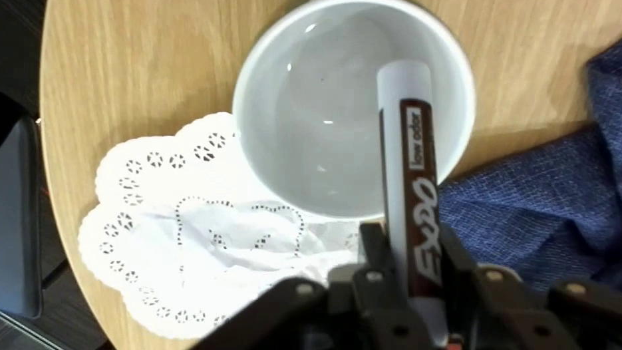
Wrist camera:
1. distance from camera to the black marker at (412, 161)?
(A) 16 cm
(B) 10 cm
(A) 16 cm
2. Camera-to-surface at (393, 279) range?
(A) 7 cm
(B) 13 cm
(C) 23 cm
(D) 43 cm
(B) 13 cm
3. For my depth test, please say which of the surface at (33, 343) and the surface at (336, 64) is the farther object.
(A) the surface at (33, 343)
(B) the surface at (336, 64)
(A) the surface at (33, 343)
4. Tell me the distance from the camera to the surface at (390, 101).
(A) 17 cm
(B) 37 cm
(A) 17 cm
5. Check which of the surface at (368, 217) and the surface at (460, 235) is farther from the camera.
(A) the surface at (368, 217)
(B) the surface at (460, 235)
(B) the surface at (460, 235)
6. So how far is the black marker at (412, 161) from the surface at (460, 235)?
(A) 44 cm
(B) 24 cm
(B) 24 cm
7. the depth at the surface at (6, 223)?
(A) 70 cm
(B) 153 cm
(A) 70 cm
